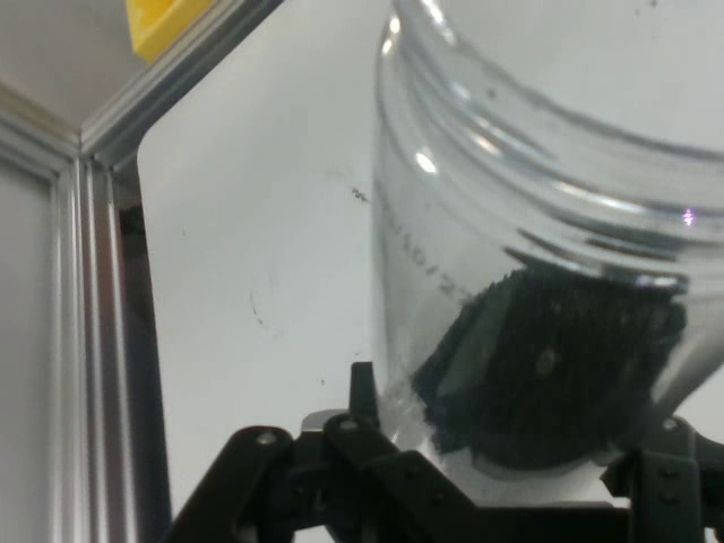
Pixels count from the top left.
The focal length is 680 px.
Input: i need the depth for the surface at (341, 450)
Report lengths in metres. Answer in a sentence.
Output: From the look of it, the surface at (341, 450) is 0.124 meters from the camera.
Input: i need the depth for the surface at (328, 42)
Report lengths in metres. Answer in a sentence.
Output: From the look of it, the surface at (328, 42) is 0.583 meters from the camera.
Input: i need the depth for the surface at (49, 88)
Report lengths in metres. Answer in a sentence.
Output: From the look of it, the surface at (49, 88) is 0.935 meters from the camera.
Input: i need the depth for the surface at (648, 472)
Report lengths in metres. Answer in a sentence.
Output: From the look of it, the surface at (648, 472) is 0.117 meters from the camera.
